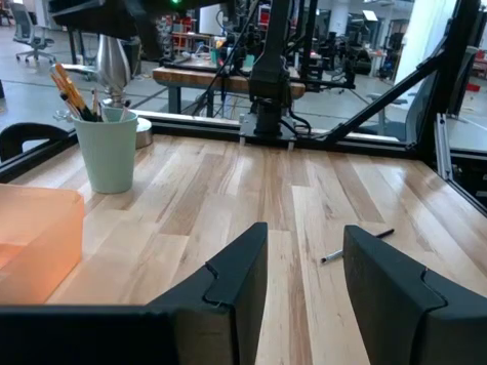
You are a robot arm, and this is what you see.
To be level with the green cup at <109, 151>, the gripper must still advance 34 centimeters.
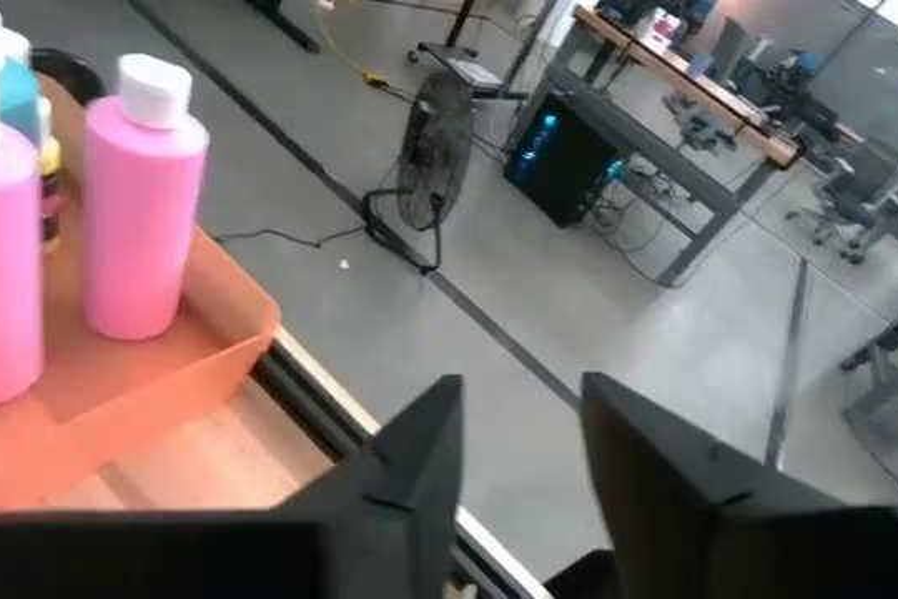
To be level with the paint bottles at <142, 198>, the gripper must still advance 16 centimeters.
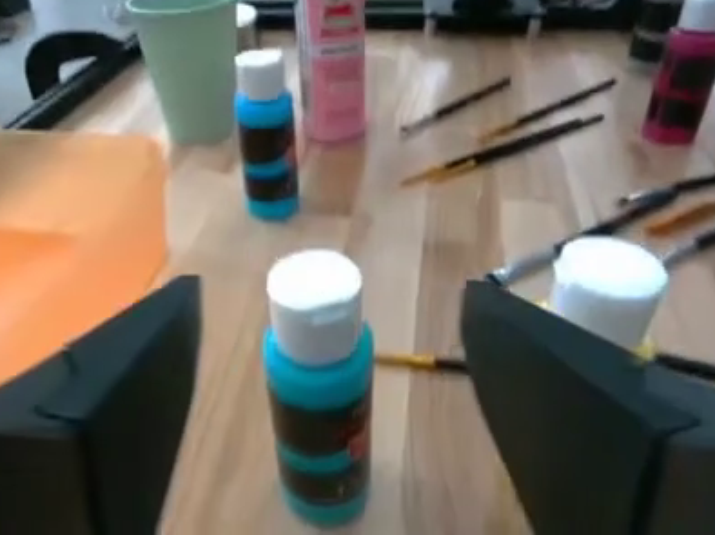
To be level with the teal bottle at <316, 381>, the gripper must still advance 4 centimeters.
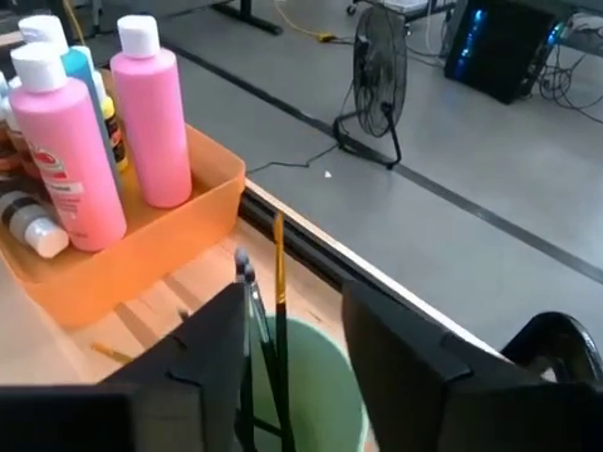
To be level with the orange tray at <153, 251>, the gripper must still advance 18 centimeters.
